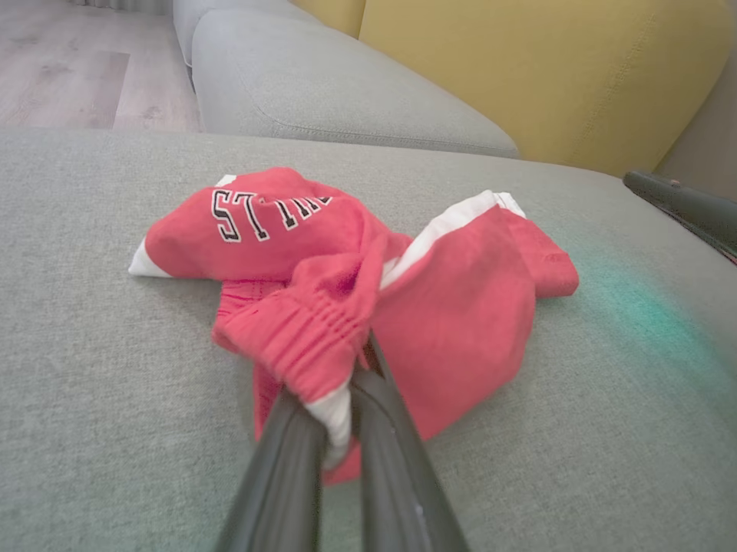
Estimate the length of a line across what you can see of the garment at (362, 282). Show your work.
Physical size ~ 13.9 cm
Opposite edges: (274, 168), (464, 412)
Apparent size = sqrt((464 - 274)**2 + (412 - 168)**2) = 309 px
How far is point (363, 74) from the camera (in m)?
0.77
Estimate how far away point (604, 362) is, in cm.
22.3
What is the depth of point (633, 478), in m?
0.18
